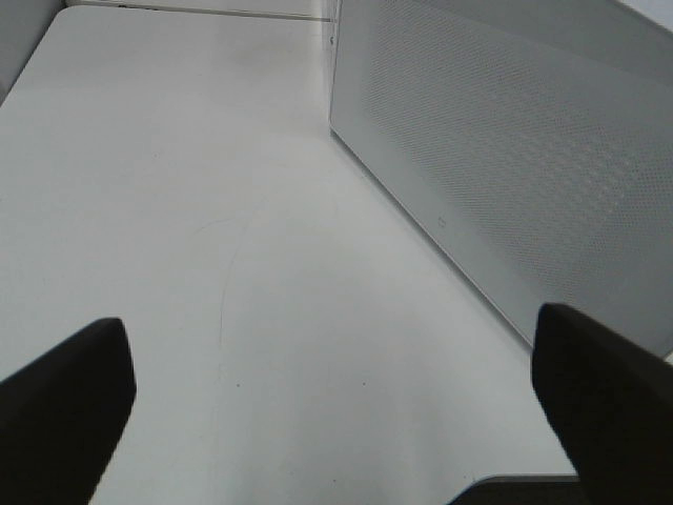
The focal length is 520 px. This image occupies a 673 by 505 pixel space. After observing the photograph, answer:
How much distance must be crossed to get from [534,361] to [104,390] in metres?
0.096

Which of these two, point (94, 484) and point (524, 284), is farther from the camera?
point (524, 284)

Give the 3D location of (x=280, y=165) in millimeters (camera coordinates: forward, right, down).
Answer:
(517, -54, -64)

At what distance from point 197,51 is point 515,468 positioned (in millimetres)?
566

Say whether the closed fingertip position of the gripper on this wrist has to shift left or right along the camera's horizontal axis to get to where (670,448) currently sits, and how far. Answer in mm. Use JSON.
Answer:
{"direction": "right", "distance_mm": 50}

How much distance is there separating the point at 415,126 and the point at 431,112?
0.026 meters

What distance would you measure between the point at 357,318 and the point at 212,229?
152mm

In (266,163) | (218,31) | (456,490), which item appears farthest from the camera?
(218,31)

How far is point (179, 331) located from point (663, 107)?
1.097 ft

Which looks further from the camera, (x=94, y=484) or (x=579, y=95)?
(x=579, y=95)

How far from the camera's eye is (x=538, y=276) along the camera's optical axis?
356mm

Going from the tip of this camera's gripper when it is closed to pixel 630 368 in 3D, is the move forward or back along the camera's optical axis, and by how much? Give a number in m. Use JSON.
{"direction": "back", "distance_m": 0.032}

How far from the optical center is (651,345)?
0.295 m

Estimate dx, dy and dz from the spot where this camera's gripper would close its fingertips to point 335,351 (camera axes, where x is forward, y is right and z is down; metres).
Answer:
(0.265, 0.001, 0.059)

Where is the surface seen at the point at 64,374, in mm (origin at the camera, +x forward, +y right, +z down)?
(94, -48, 26)

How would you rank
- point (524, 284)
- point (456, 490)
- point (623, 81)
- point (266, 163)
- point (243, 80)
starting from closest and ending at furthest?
point (623, 81), point (456, 490), point (524, 284), point (266, 163), point (243, 80)

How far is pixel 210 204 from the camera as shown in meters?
0.478

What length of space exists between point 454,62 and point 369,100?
0.122 metres

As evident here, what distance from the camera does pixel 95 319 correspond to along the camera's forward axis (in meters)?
0.394

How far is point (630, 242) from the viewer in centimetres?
28.5

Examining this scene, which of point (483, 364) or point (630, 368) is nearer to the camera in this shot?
point (630, 368)

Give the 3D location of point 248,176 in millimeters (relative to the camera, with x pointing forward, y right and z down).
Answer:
(505, -84, -52)

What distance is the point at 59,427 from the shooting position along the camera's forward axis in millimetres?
92

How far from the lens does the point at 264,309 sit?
1.334 ft

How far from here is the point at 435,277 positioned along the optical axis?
0.435m

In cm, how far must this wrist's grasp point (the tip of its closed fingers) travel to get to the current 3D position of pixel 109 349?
4.9

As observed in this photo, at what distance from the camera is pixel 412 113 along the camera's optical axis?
41.4 cm
